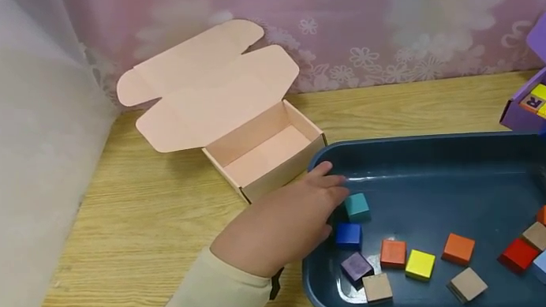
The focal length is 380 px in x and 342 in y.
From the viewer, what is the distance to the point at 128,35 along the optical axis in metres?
0.60

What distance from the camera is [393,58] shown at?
598 millimetres

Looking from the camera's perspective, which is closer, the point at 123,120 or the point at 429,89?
the point at 429,89

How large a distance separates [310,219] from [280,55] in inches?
12.92

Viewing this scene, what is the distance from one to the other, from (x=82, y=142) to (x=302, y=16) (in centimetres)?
39.4

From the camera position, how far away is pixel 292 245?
1.181 feet

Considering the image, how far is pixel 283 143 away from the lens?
24.00 inches

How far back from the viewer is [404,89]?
63.5 centimetres

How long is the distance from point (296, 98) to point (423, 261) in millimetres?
382

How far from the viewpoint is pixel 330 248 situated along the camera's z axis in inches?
18.86

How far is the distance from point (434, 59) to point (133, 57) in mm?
475

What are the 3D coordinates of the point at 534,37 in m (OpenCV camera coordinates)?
(0.396, -0.198, 0.516)

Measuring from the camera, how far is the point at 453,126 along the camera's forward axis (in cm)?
56.0

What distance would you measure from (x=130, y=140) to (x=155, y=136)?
0.15 meters

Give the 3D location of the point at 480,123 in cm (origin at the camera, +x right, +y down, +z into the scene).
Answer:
(32.7, -5.3, 55.2)

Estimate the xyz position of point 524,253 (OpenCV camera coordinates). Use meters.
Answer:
(0.286, 0.128, 0.391)

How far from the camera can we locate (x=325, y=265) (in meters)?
0.47

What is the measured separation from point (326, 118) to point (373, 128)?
8.1 cm

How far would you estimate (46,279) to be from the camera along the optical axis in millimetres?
551
